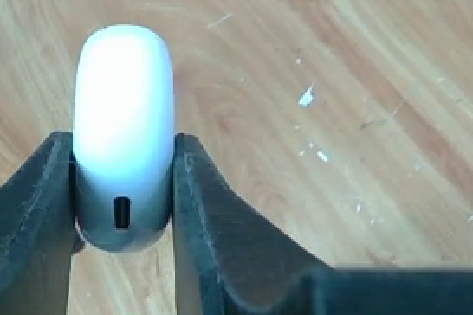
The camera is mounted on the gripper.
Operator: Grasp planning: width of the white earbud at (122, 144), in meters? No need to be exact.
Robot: 0.02
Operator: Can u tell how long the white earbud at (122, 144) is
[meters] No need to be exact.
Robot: 0.04
